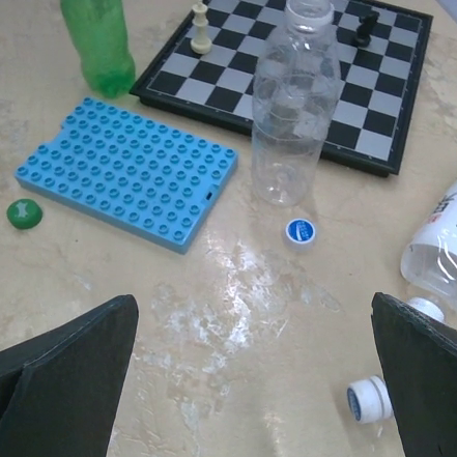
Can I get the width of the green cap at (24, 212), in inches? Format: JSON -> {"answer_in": 1.1}
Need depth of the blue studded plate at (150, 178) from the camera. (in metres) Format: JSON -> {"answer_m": 0.408}
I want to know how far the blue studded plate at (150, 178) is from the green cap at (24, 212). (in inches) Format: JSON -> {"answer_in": 4.8}
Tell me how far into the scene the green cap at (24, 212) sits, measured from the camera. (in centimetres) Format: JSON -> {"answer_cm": 38.6}
